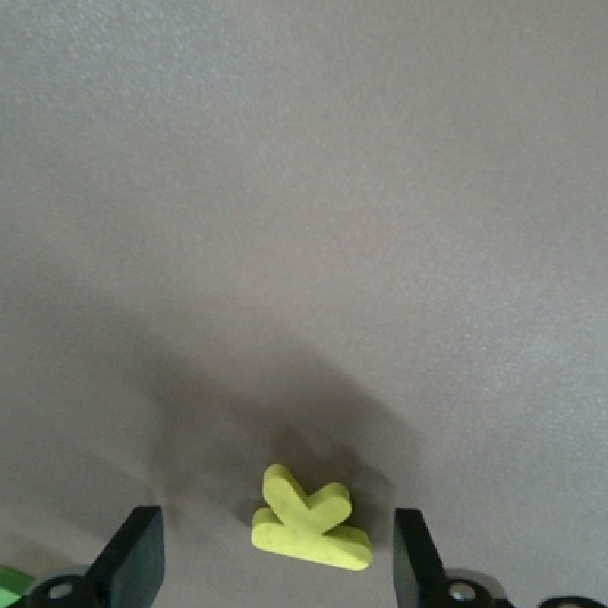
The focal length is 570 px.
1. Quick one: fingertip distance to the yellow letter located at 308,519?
2.2cm.
